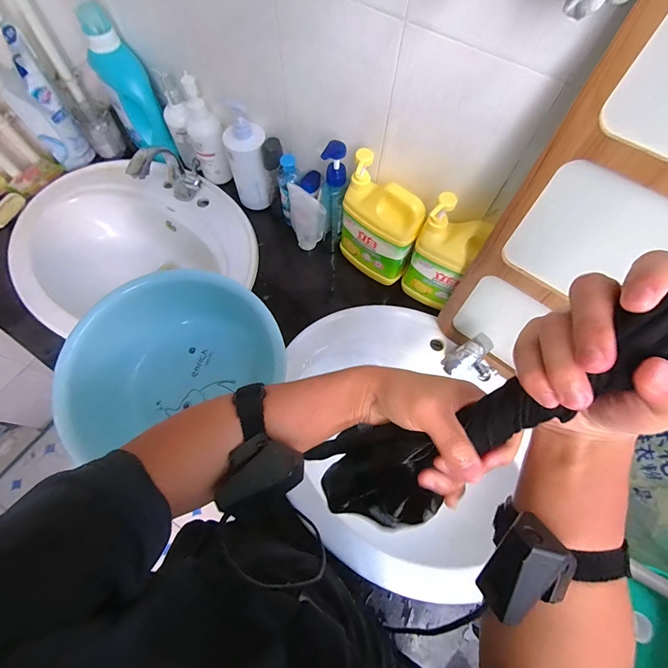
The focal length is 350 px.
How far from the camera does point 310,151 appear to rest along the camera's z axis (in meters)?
0.666

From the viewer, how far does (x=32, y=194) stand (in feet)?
2.573

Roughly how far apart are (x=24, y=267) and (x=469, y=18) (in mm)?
875

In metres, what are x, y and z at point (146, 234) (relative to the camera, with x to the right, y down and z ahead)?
(-0.457, -0.243, 0.848)

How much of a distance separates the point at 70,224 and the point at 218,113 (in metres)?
0.409

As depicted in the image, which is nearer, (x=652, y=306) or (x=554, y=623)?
(x=652, y=306)

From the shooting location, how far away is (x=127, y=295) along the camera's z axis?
55.9 cm

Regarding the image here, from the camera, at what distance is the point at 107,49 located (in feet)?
2.238

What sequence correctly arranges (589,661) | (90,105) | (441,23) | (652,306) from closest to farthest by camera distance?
(652,306) < (589,661) < (441,23) < (90,105)

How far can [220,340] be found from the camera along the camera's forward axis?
0.648 m

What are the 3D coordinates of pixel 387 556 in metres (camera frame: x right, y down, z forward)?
(0.082, 0.337, 0.528)

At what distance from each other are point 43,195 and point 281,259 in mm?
563

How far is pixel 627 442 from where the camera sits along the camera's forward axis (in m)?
0.234

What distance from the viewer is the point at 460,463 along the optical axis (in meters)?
0.239

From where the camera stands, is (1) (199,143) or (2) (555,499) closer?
(2) (555,499)

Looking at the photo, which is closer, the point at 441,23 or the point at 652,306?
the point at 652,306

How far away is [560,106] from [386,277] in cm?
37.2

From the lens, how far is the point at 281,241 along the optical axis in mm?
794

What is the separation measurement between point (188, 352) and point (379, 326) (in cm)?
36.9

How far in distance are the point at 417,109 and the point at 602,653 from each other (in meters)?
0.605

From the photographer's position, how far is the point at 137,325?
59.4 cm

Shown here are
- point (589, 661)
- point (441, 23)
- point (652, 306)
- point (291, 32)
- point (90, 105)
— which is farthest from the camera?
point (90, 105)

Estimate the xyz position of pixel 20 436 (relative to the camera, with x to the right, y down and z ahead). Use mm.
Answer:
(-1162, 379, 1289)
